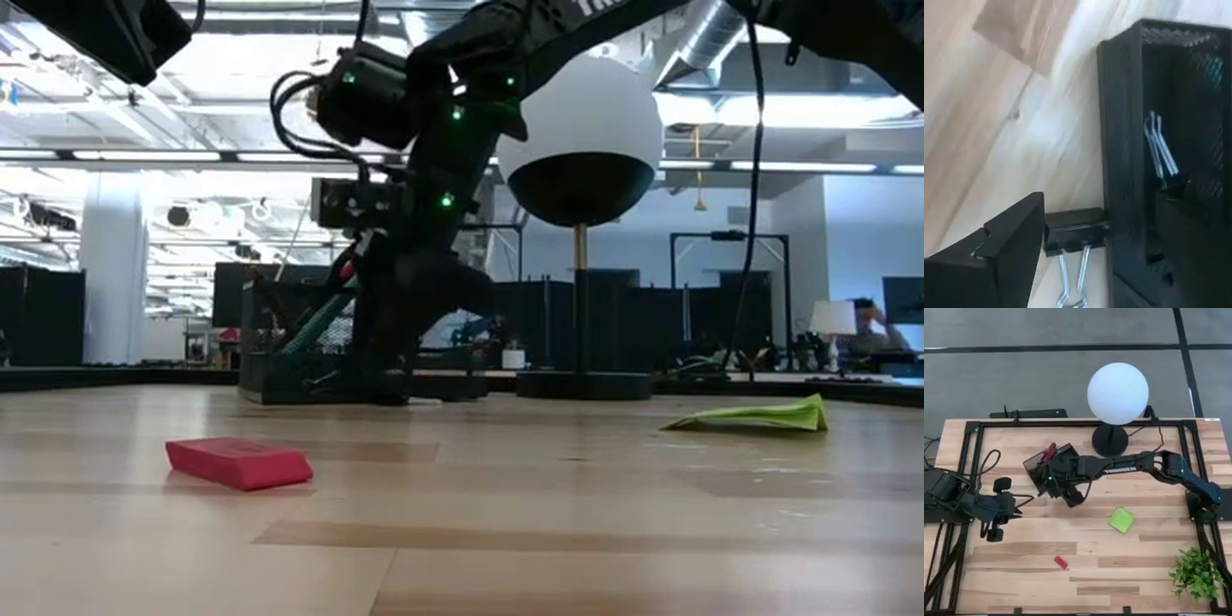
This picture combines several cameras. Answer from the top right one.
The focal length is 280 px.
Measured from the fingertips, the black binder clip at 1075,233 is 0.037m away.
